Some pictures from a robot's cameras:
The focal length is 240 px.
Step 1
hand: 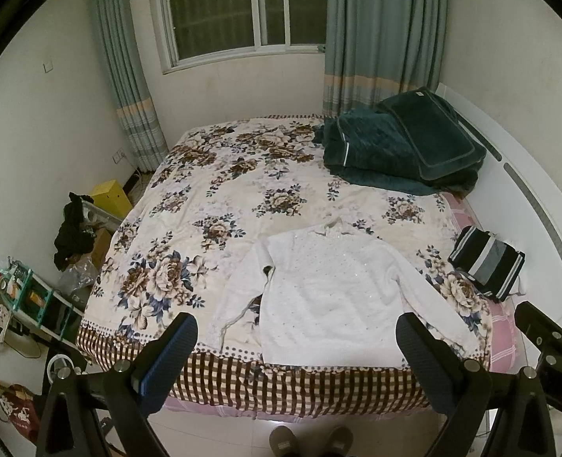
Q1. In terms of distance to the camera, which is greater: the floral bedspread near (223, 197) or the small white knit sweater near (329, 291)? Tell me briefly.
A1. I think the floral bedspread.

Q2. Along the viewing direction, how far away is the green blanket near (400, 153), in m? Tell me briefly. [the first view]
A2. I'd estimate 1.035 metres.

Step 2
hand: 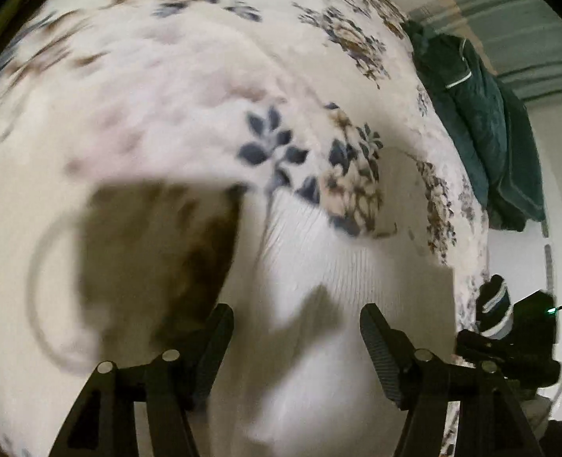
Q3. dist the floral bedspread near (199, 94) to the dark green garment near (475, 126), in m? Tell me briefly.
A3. About 0.776 metres apart.

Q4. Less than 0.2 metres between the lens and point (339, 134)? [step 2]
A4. No.

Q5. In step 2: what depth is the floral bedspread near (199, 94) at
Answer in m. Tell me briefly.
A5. 0.180 metres, roughly.

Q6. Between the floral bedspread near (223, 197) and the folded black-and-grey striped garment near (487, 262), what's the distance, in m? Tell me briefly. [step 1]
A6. It's about 1.223 metres.

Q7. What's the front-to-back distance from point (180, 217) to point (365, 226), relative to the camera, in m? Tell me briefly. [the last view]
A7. My estimate is 0.113 metres.

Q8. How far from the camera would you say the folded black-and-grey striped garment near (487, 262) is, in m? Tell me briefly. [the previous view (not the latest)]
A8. I'd say 0.701 metres.

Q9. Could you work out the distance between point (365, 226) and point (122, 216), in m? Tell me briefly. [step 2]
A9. 0.246 metres

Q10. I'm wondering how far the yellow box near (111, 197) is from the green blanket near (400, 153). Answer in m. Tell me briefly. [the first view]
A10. Just about 2.001 metres.

